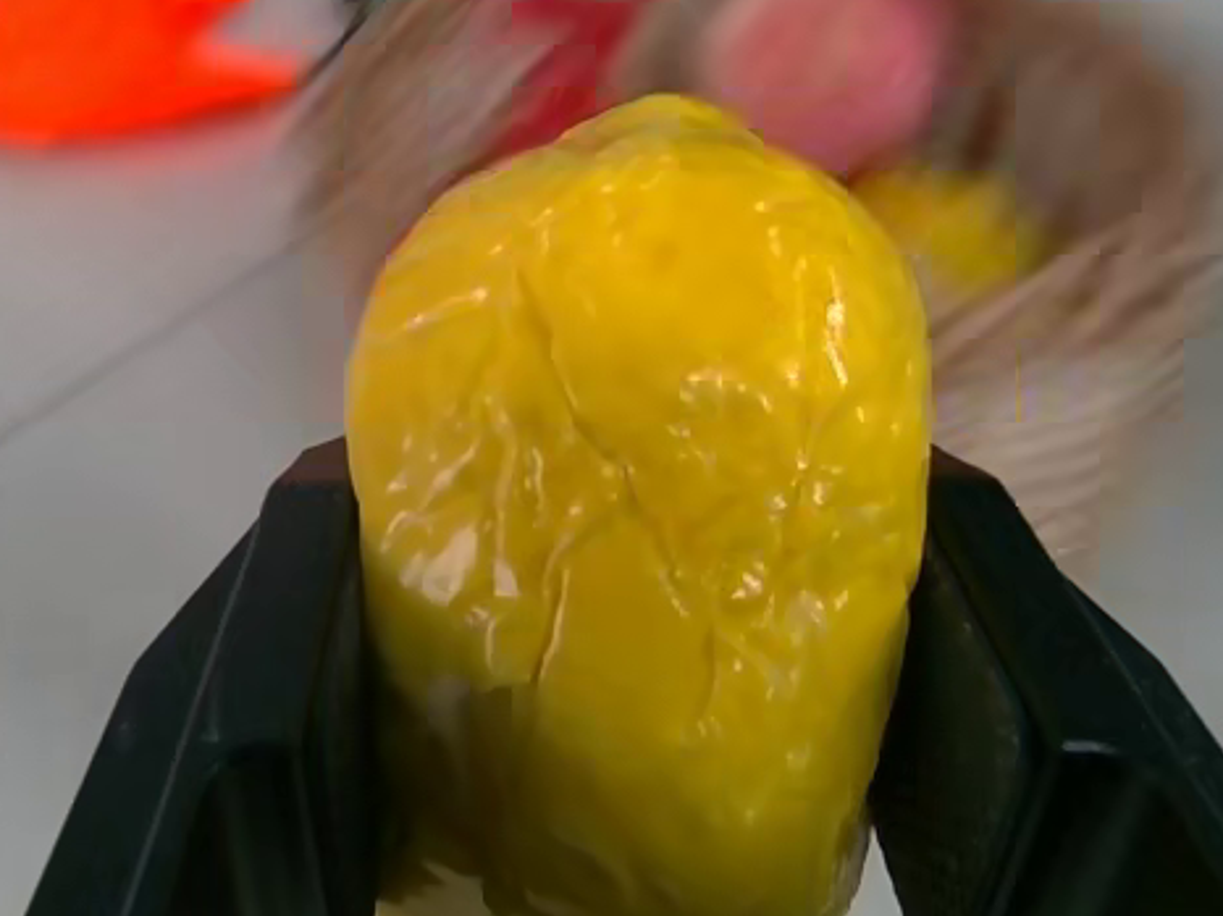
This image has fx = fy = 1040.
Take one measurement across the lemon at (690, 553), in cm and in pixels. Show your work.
Physical size ≈ 3.8 cm
Edge pixels: (363, 553), (919, 553)
Apparent size = 919 - 363 = 556 px
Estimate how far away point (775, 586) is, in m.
0.07
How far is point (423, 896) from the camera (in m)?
0.07
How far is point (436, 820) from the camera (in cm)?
7.1
